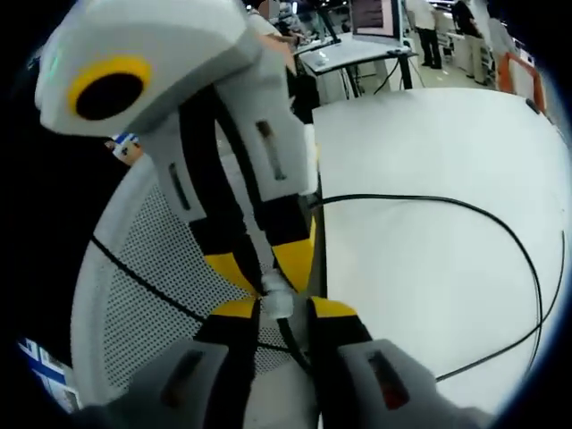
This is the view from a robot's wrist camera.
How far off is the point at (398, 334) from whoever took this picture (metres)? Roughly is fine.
0.15

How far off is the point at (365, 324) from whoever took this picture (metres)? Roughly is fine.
0.18

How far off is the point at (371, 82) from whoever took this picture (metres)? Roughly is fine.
1.77

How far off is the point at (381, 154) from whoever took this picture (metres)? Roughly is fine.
0.30

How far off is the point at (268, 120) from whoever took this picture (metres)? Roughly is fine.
0.07

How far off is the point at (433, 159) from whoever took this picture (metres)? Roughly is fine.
0.25

